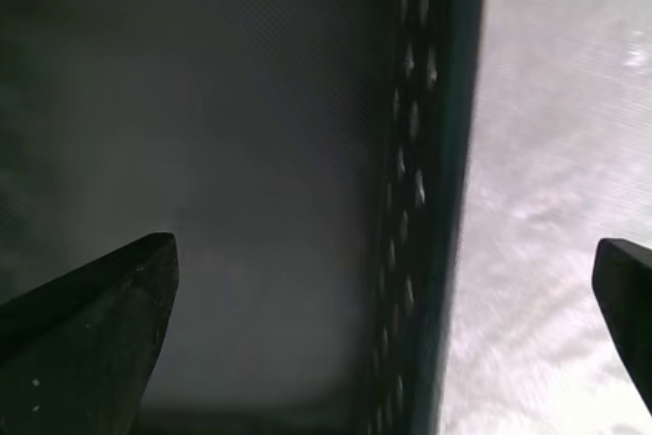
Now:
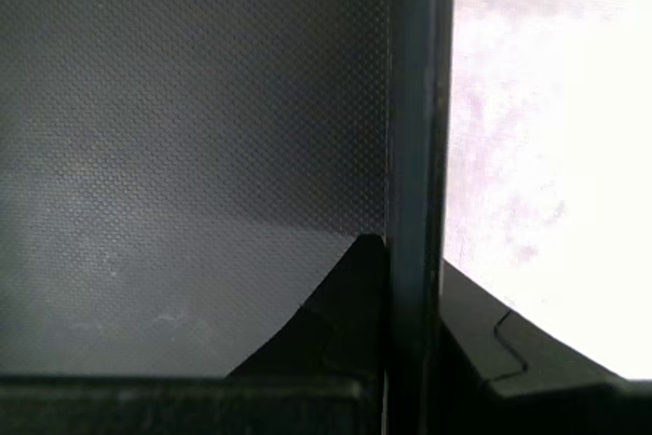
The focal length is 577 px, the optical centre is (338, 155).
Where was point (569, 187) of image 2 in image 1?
hidden
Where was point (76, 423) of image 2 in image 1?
on the gripper
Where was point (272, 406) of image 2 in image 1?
on the gripper
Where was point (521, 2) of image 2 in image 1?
out of view
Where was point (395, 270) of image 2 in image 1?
on the gripper
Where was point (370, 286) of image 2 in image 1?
on the gripper
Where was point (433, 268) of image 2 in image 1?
on the gripper
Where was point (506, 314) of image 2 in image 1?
on the gripper
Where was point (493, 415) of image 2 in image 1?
on the gripper
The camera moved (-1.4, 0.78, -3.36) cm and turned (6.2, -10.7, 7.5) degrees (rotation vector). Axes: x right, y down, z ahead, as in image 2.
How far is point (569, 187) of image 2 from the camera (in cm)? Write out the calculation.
Match in image 1: hidden, so can't triangulate
Depth by eye ≈ 18.4 cm
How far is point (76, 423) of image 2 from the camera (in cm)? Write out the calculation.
Match in image 1: it moves with the camera, so can't triangulate
Depth by eye ≈ 3.5 cm
